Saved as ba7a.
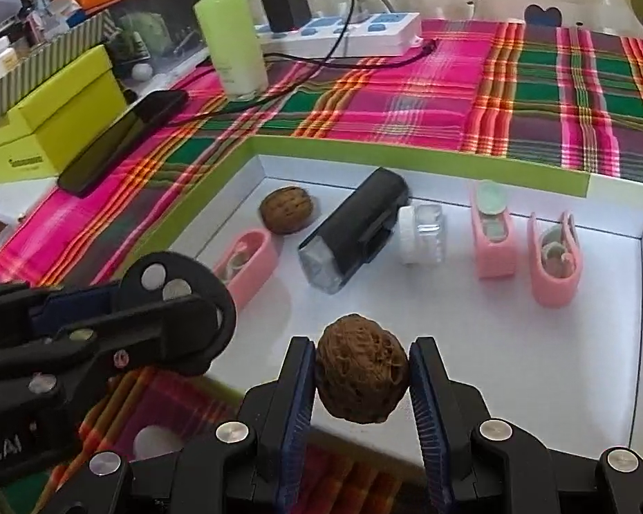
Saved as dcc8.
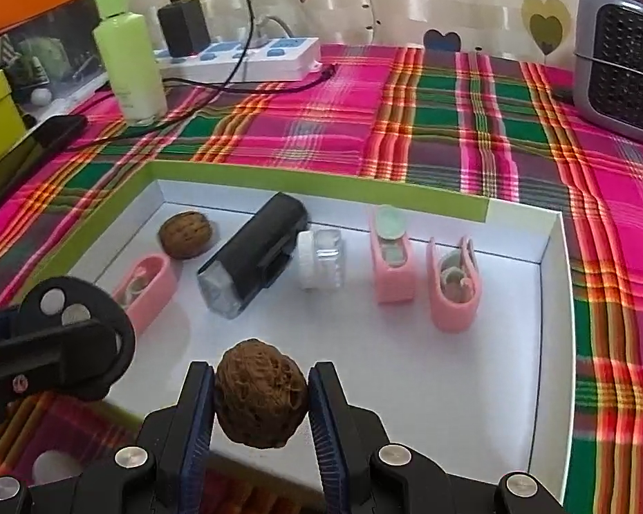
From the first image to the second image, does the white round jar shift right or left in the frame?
left
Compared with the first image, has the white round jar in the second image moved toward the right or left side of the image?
left
